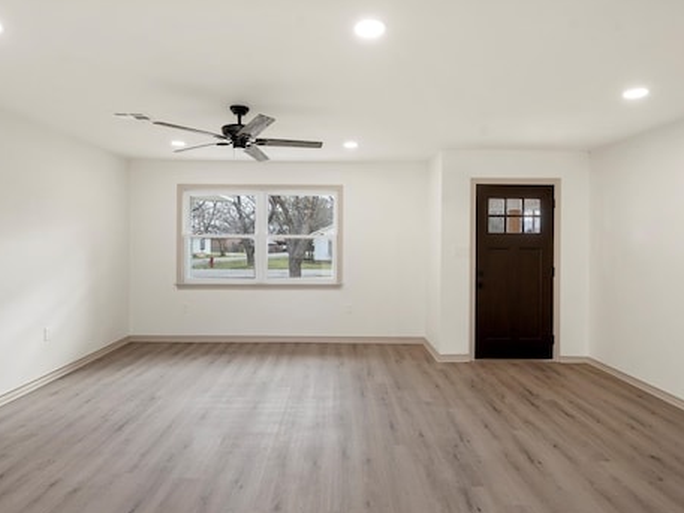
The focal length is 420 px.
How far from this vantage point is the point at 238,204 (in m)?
5.90

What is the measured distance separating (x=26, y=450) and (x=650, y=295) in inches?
208

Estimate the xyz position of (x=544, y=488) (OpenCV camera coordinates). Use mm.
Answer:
(1138, 1300, 2421)

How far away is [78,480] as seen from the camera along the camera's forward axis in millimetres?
2470

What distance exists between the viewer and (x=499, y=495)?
2.35 m

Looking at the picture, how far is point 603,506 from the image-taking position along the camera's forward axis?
2.27 m

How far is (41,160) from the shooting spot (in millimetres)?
4024

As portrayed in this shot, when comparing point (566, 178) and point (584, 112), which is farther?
point (566, 178)

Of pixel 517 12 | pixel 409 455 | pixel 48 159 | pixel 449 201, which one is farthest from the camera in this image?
pixel 449 201

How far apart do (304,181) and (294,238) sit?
81cm

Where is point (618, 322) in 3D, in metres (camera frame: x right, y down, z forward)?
(2.96, 0.69, 4.53)

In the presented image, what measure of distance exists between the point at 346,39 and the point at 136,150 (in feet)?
12.6

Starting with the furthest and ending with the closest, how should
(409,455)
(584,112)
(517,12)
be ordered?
(584,112)
(409,455)
(517,12)

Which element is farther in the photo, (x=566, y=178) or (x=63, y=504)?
(x=566, y=178)

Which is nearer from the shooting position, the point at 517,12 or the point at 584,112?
the point at 517,12

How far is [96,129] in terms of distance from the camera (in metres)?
4.13

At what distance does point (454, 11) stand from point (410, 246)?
399cm

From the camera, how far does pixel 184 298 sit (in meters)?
5.82

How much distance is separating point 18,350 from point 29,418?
773 mm

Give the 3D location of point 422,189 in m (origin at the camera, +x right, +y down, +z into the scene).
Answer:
(1.11, -0.94, 5.74)

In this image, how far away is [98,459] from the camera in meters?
2.71

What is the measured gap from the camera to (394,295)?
581 centimetres

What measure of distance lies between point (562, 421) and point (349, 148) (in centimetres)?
340
